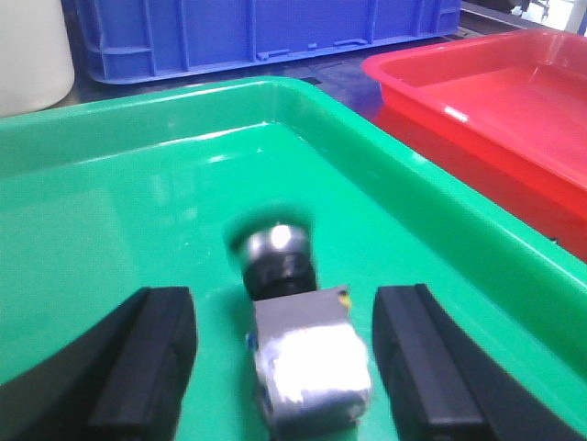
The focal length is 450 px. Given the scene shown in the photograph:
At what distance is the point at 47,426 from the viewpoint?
0.208 ft

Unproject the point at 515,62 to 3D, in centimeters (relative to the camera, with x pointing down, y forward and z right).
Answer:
(-13.8, 44.9, 23.0)

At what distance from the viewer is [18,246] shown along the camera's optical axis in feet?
0.74

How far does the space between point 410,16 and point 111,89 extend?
0.32m

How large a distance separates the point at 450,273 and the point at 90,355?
178mm

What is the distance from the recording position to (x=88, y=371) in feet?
0.25

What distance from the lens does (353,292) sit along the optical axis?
0.683 ft

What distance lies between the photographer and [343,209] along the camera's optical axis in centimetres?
25.7

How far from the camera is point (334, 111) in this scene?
0.970 ft

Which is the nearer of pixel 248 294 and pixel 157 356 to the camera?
pixel 157 356

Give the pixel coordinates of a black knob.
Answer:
(280, 262)

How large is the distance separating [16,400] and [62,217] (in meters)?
0.20

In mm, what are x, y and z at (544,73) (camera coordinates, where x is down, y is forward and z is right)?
(-126, 444, 256)

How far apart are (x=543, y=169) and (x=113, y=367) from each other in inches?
9.52

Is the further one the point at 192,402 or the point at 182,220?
the point at 182,220

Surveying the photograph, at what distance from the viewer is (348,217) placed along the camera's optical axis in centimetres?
25.1

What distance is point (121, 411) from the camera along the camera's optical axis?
7.3cm

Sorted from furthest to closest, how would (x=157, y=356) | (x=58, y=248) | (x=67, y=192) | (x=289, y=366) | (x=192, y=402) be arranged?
(x=67, y=192)
(x=58, y=248)
(x=192, y=402)
(x=289, y=366)
(x=157, y=356)
